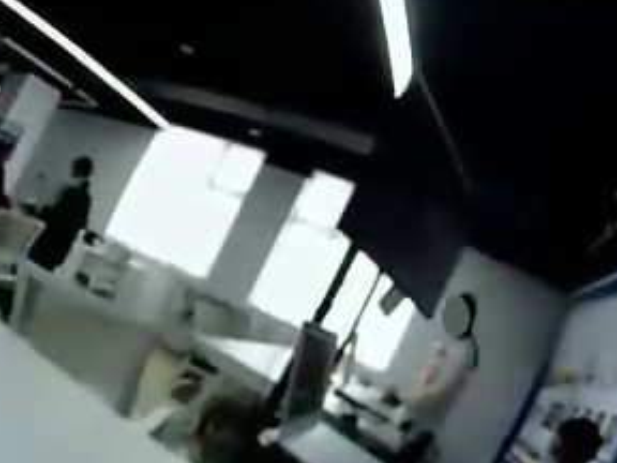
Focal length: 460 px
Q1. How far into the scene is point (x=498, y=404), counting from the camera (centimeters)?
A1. About 396.2 centimeters.

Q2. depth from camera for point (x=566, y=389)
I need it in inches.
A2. Roughly 121.2 inches.

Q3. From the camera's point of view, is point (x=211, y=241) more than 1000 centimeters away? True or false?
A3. false

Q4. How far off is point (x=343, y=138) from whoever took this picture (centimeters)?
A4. Approximately 414.9 centimeters.

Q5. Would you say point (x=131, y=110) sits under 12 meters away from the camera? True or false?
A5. true

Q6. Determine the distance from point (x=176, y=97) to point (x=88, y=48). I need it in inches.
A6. Best guess: 42.0 inches.

